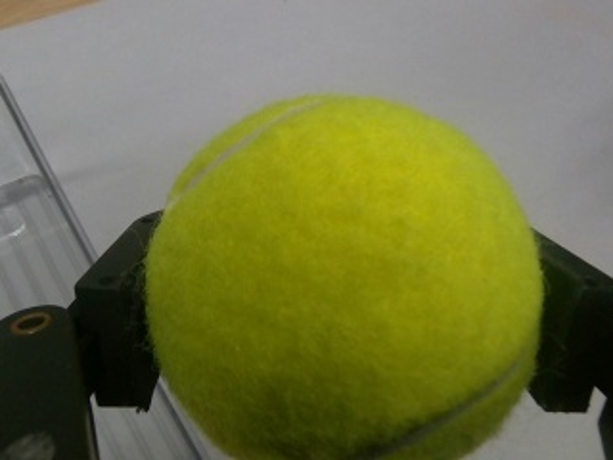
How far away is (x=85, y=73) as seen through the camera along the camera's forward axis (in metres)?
0.249

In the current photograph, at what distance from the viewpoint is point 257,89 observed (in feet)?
0.899

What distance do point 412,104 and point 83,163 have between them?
222 millimetres

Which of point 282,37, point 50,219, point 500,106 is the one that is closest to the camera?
point 50,219

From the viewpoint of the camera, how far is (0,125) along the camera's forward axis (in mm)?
221

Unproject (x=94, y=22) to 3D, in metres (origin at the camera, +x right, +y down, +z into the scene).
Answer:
(-0.141, -0.138, 0.266)

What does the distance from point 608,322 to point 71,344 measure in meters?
0.090

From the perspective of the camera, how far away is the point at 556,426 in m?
0.229

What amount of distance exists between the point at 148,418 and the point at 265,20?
270 millimetres

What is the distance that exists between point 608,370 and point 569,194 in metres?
0.268

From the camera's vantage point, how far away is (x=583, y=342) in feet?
0.250

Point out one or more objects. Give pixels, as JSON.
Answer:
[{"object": "ball", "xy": [343, 278]}]

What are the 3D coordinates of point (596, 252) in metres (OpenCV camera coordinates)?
(0.193, 0.015, 0.289)

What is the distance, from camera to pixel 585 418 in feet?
0.771

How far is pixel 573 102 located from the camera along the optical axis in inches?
13.72

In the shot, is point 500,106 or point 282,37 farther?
point 500,106

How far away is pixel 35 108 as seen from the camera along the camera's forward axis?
232 millimetres

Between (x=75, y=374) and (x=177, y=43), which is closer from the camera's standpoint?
(x=75, y=374)
